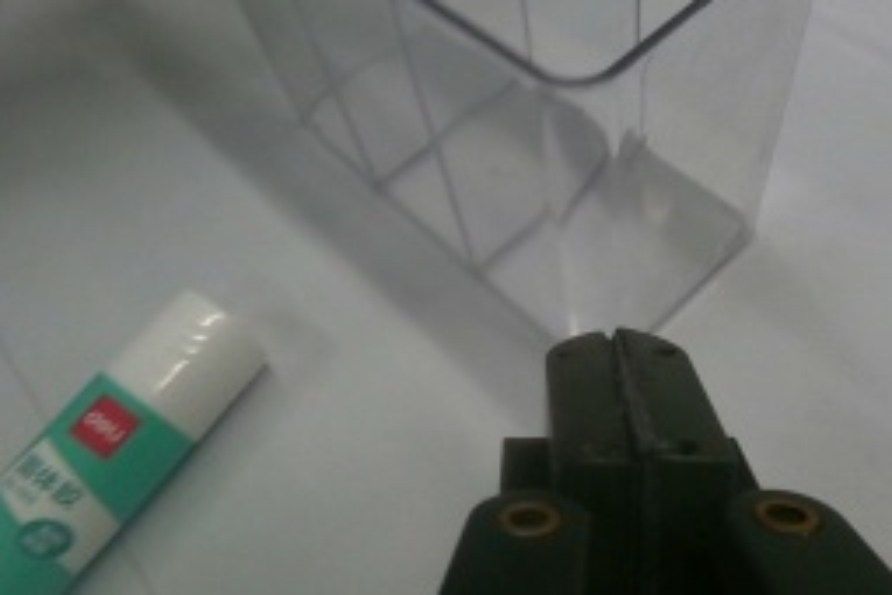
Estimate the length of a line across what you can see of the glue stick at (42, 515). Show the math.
Physical span ≈ 2.4 cm
Edges: (0, 476), (89, 560)
Span in the image = √((89 - 0)² + (560 - 476)²) = 122 px
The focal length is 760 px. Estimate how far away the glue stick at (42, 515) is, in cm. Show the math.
Distance from the camera = focal length × physical span / span in the image = 760 × 2.4 / 122 = 15.0 cm
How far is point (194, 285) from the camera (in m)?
0.20
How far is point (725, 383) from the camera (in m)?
0.17
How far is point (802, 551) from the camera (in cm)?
6.6
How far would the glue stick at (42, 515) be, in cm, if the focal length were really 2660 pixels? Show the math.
Distance from the camera = focal length × physical span / span in the image = 2660 × 2.4 / 122 = 52.3 cm
